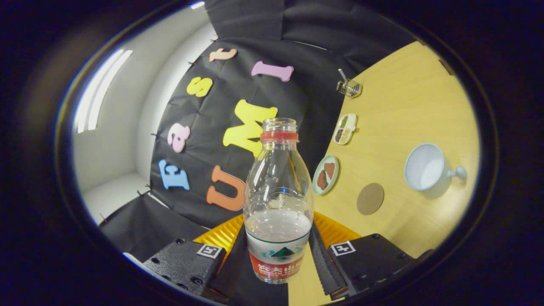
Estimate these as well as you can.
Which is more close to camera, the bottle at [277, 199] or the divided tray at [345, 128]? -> bottle
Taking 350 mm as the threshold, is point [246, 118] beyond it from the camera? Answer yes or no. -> yes
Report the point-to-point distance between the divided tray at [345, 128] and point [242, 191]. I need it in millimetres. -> 746
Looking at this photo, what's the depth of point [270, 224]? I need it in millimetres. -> 85
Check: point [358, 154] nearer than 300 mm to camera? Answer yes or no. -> no
